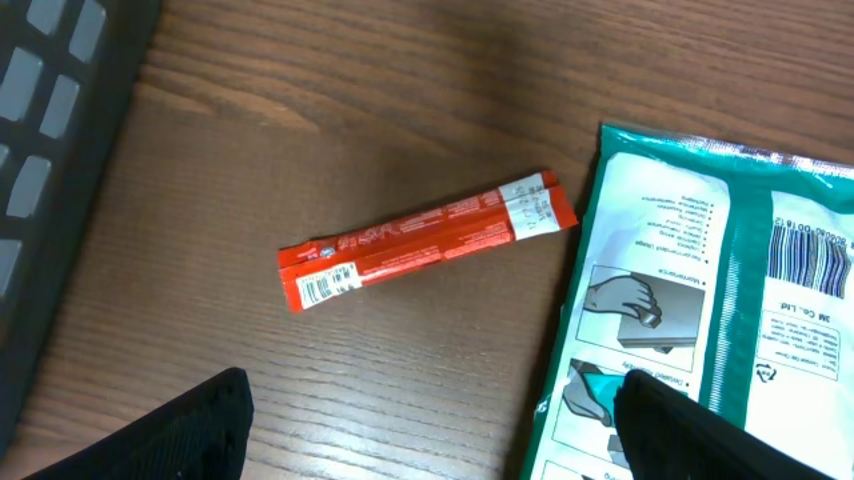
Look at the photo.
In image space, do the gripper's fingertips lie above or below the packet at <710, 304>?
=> The gripper's fingertips appear below the packet at <710, 304> in the photo.
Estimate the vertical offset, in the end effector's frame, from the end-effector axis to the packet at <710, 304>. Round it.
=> You'd move 4 cm down.
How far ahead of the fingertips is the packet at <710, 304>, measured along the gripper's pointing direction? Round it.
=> Something like 9 cm.
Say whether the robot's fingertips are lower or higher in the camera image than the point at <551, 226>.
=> In the camera image, the robot's fingertips appear lower than the point at <551, 226>.
